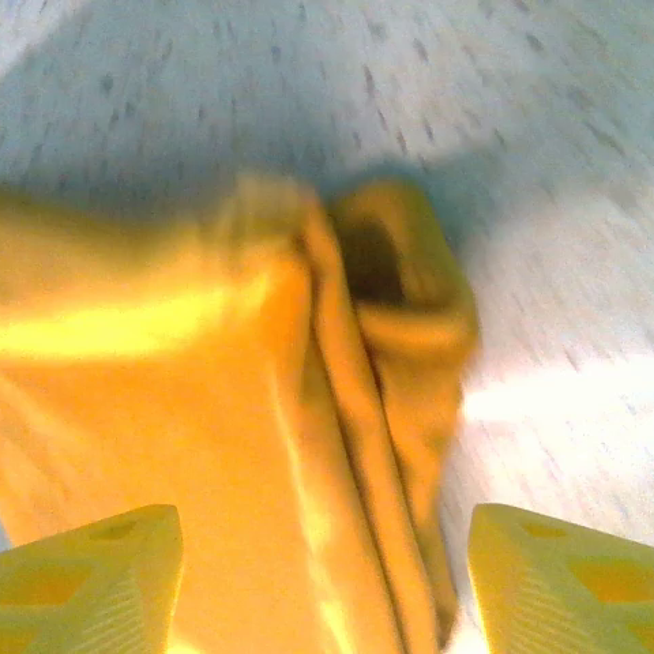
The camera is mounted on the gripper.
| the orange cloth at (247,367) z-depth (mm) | 134 |
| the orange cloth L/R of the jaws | left |
